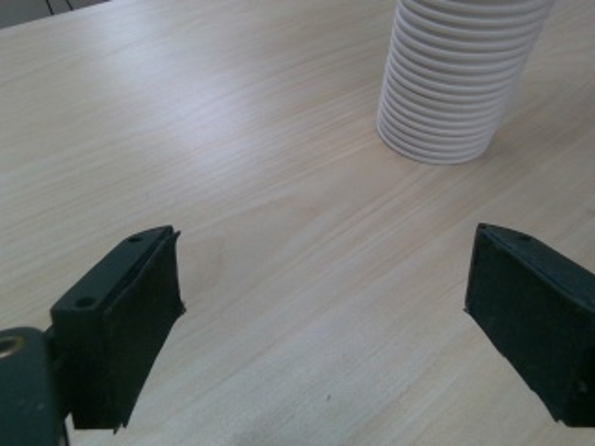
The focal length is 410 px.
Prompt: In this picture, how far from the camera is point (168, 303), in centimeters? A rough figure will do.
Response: 9 centimetres.

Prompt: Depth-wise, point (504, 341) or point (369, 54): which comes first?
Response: Point (504, 341).

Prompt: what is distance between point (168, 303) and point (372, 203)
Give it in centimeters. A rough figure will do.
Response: 16 centimetres.

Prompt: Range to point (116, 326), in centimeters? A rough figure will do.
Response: 7 centimetres.

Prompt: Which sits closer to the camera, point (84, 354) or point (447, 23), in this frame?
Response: Point (84, 354).

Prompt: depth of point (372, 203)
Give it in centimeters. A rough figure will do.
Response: 23 centimetres.

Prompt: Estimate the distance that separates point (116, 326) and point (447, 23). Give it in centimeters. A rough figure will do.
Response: 19 centimetres.

